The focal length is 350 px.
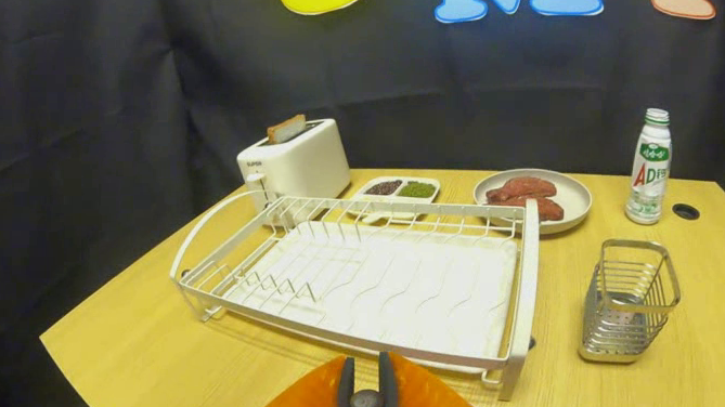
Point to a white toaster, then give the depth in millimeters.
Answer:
[296, 158], 560 millimeters

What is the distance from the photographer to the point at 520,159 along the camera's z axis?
0.668 meters

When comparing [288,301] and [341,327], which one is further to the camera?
[288,301]

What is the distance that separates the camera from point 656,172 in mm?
369

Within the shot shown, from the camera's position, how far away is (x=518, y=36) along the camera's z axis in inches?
21.83

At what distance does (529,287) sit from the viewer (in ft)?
0.775

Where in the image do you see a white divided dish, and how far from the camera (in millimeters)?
(399,192), 649 millimeters

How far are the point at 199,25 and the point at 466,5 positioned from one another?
0.710m

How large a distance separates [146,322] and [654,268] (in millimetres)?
608

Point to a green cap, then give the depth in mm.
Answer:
(657, 117), 345 mm

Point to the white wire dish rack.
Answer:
[370,280]

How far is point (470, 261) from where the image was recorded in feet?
1.361

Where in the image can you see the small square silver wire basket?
(626, 303)

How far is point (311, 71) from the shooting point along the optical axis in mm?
766

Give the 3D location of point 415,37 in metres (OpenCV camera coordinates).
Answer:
(0.105, -0.387, 0.641)

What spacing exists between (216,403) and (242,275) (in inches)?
8.87

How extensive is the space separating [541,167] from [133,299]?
793mm

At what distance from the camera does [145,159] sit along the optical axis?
2.718 feet

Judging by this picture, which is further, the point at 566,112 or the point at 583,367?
the point at 566,112

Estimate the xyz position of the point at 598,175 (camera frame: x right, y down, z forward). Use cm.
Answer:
(47.2, -6.9, 59.8)

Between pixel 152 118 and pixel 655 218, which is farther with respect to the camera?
pixel 152 118

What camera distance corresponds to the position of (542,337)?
11.17 inches
